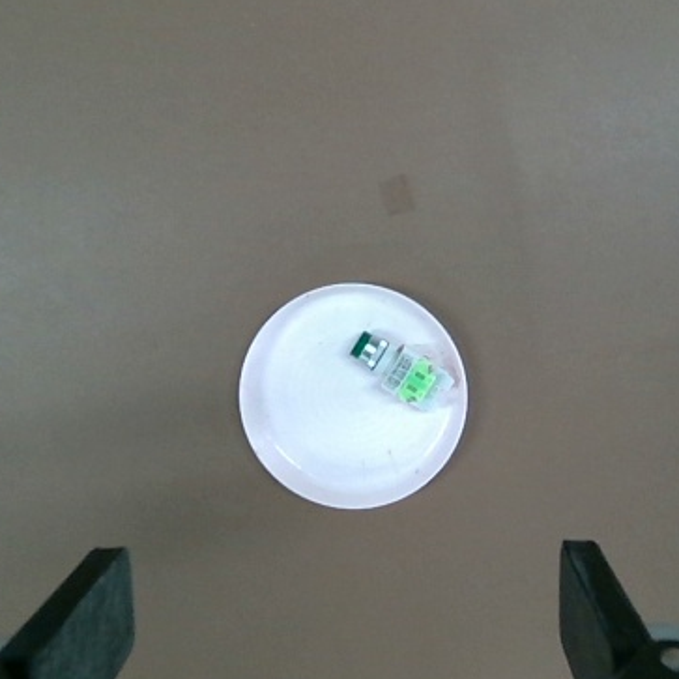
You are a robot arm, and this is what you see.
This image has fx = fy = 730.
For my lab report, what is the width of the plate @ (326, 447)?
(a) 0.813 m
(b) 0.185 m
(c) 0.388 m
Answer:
b
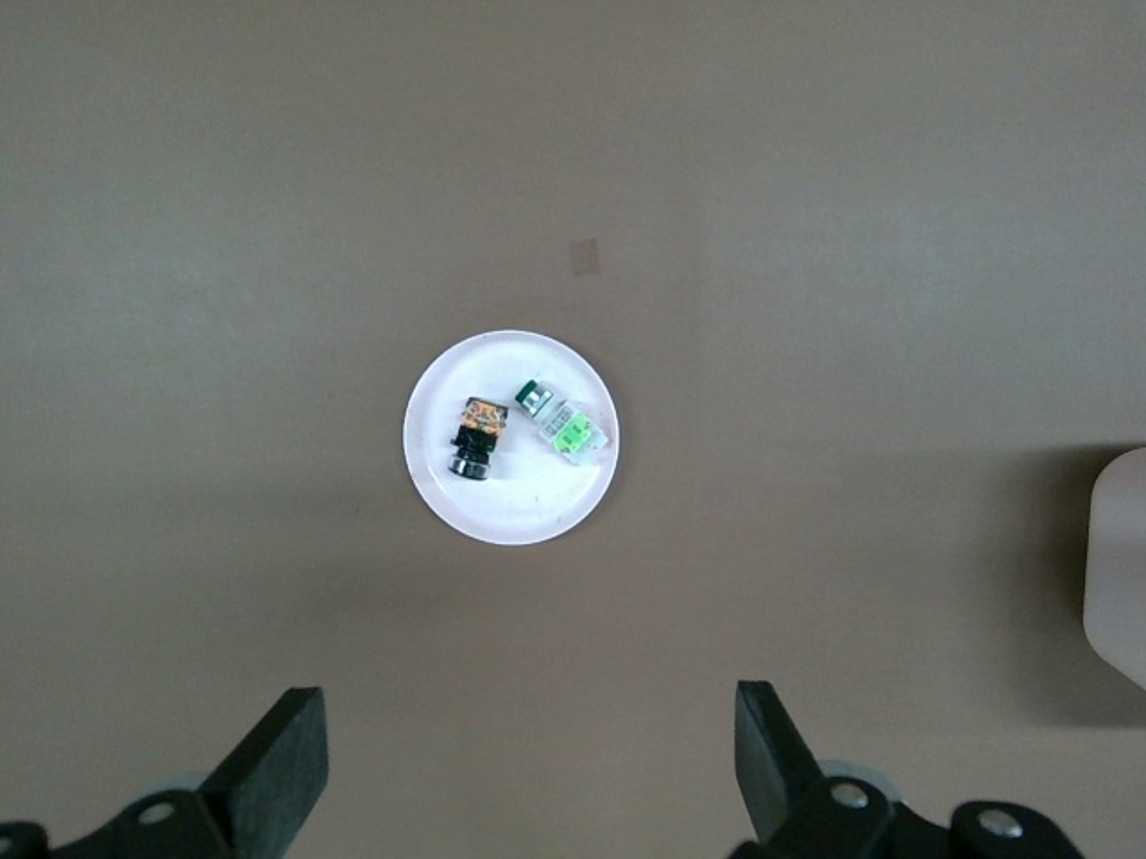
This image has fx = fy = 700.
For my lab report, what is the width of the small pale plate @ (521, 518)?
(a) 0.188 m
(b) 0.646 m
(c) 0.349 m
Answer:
a
